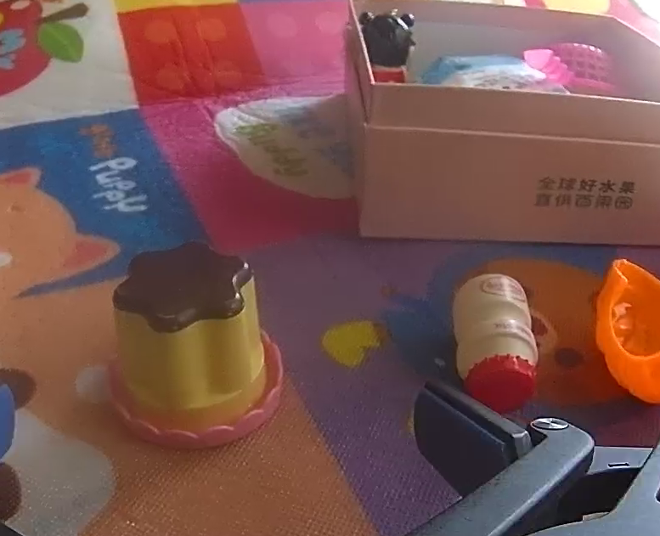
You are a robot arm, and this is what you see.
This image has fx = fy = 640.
Q: Camera distance of pixel 148,214 in m? Digits only.
A: 0.289
Q: Camera distance of pixel 153,219 in m? Digits only.
A: 0.285
Q: Camera distance of pixel 107,191 in m? Digits only.
A: 0.308
Q: Camera distance of pixel 444,100 in m? Digits only.
A: 0.242
Q: Camera distance of pixel 110,313 in m? Digits only.
A: 0.227
Q: Camera distance of pixel 423,307 in m? Digits only.
A: 0.238
Q: Looking at this photo, what's the depth of pixel 626,184 in m? Digits only.
A: 0.258
